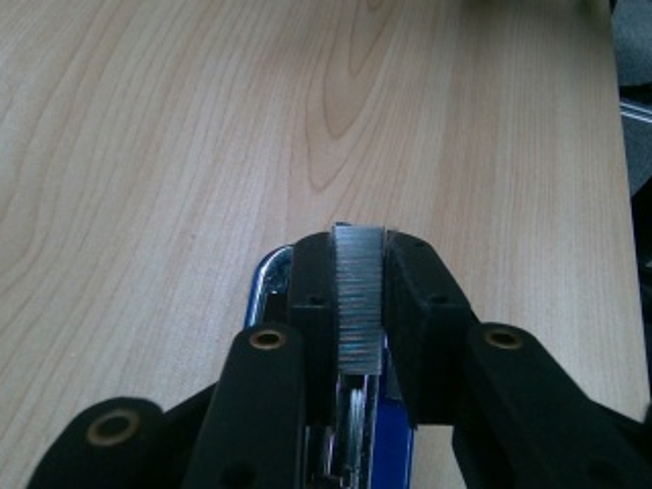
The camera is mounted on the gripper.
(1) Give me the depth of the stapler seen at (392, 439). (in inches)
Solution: It's about 4.2 in away.
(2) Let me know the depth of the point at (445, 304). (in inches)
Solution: It's 3.0 in away.
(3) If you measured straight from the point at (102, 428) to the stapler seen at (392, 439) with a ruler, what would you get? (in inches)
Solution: My estimate is 2.8 in.
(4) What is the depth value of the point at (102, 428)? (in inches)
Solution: It's roughly 2.2 in from the lens.
